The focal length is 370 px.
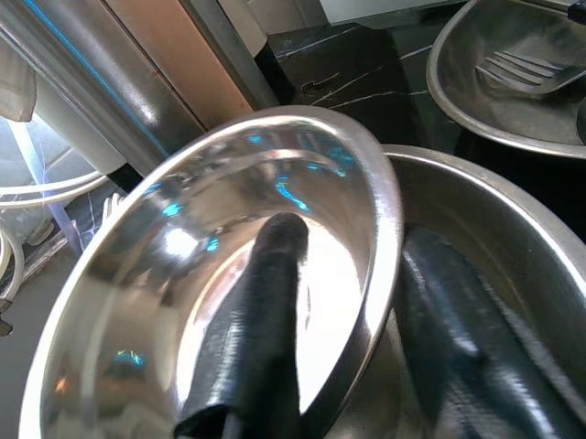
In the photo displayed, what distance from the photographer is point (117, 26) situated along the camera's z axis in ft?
0.637

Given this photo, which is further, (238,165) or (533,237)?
(238,165)

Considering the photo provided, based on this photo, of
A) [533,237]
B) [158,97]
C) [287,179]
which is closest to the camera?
[533,237]

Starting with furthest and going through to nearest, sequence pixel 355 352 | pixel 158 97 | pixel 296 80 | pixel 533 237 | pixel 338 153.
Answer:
pixel 296 80, pixel 158 97, pixel 338 153, pixel 533 237, pixel 355 352

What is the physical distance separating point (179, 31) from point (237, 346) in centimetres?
20.0

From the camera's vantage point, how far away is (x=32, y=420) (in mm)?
124

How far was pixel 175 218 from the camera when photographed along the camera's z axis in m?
0.171

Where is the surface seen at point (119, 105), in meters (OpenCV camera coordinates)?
(-0.105, -0.066, 0.219)

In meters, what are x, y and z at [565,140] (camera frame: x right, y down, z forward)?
(0.106, -0.029, 0.142)

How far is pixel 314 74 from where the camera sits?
336 mm

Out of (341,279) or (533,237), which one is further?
(341,279)

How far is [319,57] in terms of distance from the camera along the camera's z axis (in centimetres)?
35.9

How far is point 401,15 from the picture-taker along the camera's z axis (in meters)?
0.337

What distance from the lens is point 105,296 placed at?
15.8 cm

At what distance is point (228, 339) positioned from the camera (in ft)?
0.202

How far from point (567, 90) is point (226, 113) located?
182 millimetres

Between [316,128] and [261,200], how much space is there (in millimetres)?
51

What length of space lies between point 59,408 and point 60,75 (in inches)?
6.77

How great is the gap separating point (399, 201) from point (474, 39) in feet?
0.497

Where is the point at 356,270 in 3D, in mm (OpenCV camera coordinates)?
(22, 20, 130)

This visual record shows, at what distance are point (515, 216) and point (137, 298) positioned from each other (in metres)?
0.151

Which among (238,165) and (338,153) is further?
(238,165)

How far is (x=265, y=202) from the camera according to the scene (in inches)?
6.38
